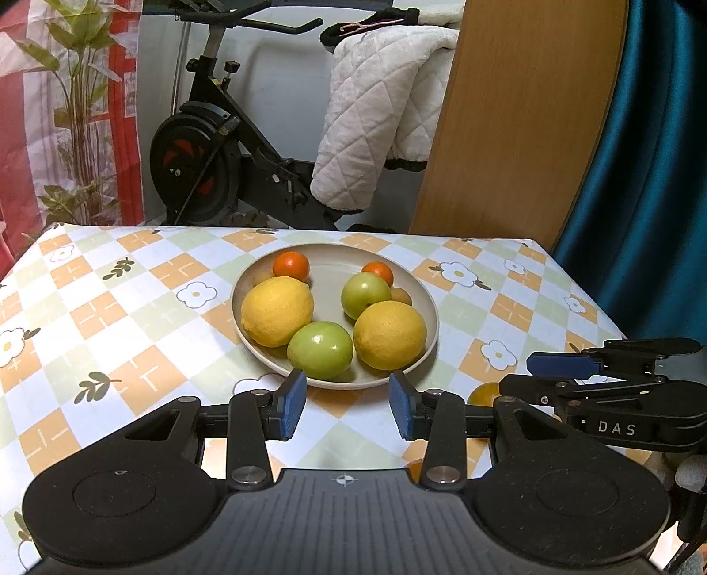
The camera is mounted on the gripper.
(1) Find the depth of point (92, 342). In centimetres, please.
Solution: 24.5 cm
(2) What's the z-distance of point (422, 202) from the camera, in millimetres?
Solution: 644 mm
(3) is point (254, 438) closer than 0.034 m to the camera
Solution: no
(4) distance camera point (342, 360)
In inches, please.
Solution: 9.6 in
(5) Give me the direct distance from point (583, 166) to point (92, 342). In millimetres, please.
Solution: 795 mm
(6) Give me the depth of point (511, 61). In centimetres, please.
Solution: 41.7 cm
